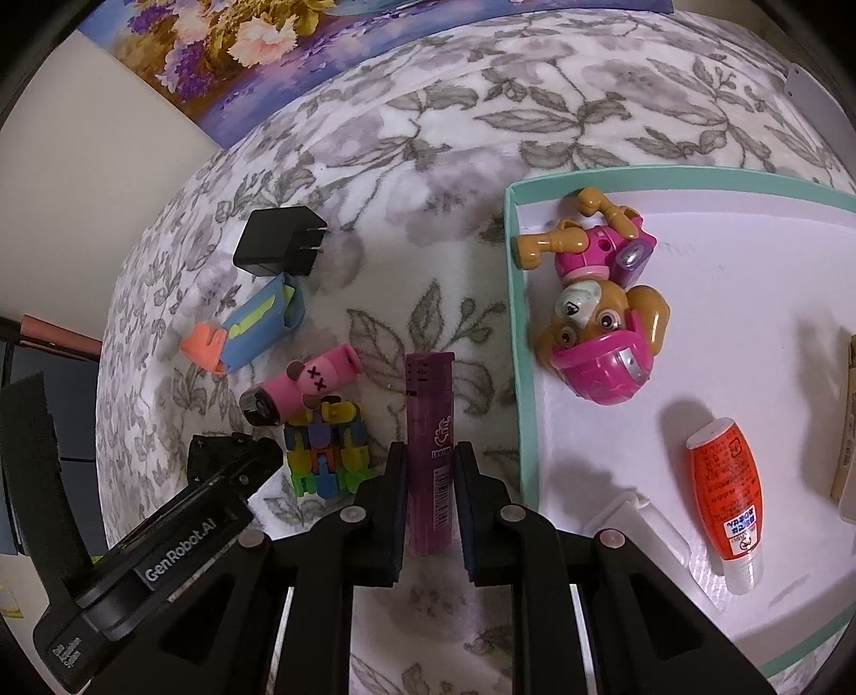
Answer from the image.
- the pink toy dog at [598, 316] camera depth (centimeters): 8.8
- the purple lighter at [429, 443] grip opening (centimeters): 1.5
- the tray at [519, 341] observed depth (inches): 4.1
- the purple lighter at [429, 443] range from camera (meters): 0.110
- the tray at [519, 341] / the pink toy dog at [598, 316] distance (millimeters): 28
